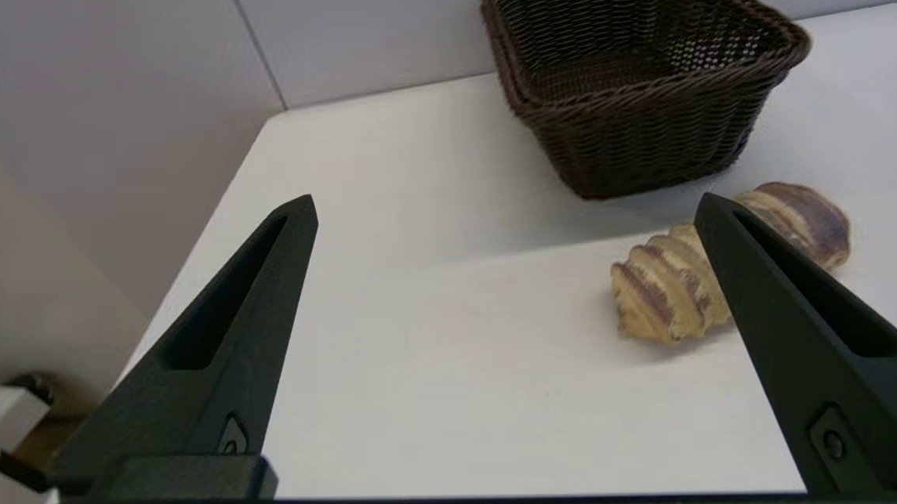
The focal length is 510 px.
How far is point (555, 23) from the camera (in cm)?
55.6
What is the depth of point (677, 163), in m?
0.375
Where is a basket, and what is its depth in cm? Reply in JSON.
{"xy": [646, 56], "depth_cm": 54.5}
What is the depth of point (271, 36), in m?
0.580
